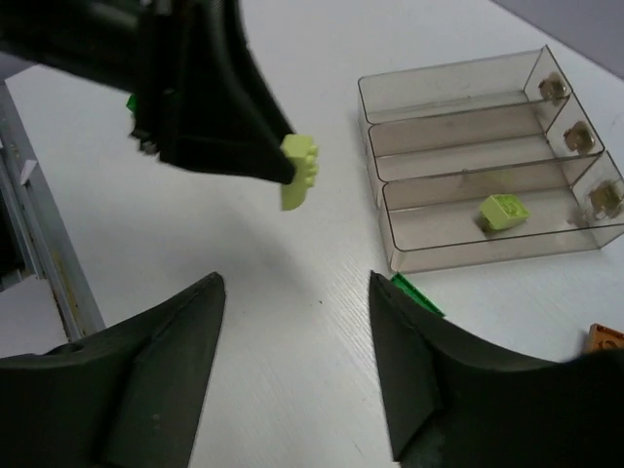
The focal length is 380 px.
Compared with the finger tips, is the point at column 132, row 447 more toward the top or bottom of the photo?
The point at column 132, row 447 is nearer the bottom of the photo than the finger tips.
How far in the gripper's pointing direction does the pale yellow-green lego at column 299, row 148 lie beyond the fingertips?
Around 0.133 m forward.
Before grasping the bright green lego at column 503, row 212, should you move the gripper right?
yes
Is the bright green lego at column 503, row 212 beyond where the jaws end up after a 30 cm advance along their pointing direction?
no
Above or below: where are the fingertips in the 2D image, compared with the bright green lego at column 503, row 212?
The fingertips appear below the bright green lego at column 503, row 212 in the 2D image.
